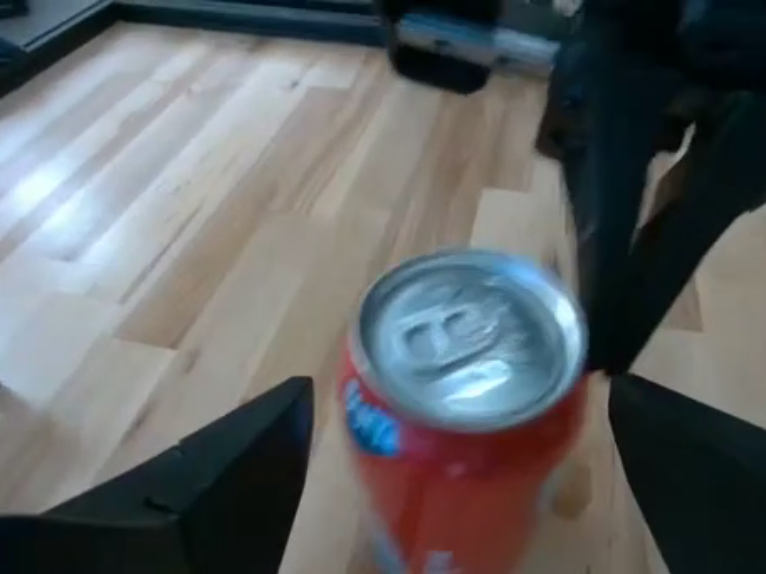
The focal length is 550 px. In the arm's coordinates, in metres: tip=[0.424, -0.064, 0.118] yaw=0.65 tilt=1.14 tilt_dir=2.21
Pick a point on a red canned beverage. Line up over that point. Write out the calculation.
Red canned beverage: pixel (464, 385)
Spot straight below the gripper: (464, 418)
Offset right in the picture ≈ 0.000 m
Offset up in the picture ≈ 0.009 m
Picture right, in the arm's axes = (cos(yaw), sin(yaw)) = (cos(0.65), sin(0.65)) = (0.796, 0.605)
Picture up, in the arm's axes = (-sin(yaw), cos(yaw)) = (-0.605, 0.796)
Move = offset right * picture right + offset up * picture up = 0.000 * (0.796, 0.605) + 0.009 * (-0.605, 0.796) = (-0.005, 0.007) m
New position = tip + move = (0.424, -0.064) + (-0.005, 0.007) = (0.419, -0.057) m
Distance to move = sqrt((-0.005)^2 + 0.007^2) = 0.009 m
Already lined up (within 0.02 m)? 0.009 < 0.02, so yes
